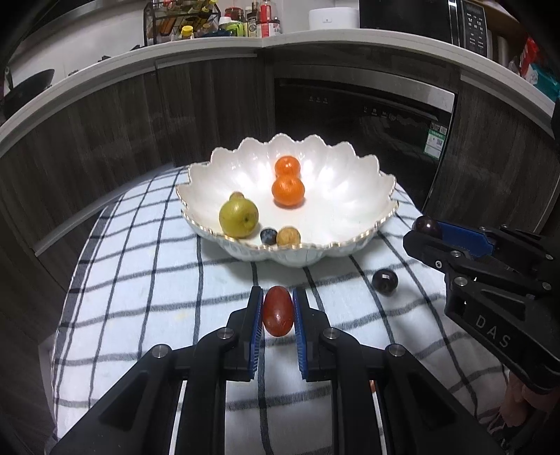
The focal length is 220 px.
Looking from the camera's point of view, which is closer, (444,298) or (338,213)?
(444,298)

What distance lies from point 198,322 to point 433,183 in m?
0.570

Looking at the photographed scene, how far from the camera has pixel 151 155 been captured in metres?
0.536

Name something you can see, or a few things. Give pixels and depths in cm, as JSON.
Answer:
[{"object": "checked cloth", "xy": [140, 280], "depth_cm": 22.1}, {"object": "scalloped bowl", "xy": [350, 241], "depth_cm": 17.8}, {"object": "red oval fruit", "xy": [277, 310], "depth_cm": 10.4}]

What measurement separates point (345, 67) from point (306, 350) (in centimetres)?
63.4

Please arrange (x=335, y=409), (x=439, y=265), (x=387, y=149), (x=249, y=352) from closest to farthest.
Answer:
(x=335, y=409) < (x=249, y=352) < (x=439, y=265) < (x=387, y=149)

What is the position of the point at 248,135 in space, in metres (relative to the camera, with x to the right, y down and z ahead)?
(-0.107, -0.387, 0.743)

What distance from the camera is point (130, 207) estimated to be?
1.092 ft

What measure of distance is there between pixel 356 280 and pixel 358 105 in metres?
0.493

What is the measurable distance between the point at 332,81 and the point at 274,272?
56.5 centimetres

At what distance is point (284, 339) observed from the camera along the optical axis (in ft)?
0.581

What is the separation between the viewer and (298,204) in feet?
1.022

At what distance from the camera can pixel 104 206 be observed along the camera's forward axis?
0.489 metres

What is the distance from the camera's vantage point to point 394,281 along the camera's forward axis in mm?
194

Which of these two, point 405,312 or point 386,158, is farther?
point 386,158

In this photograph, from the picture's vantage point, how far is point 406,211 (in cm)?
29.9

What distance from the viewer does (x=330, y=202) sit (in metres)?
0.316

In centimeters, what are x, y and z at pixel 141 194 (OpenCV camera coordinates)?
(-27.3, -8.9, 36.5)
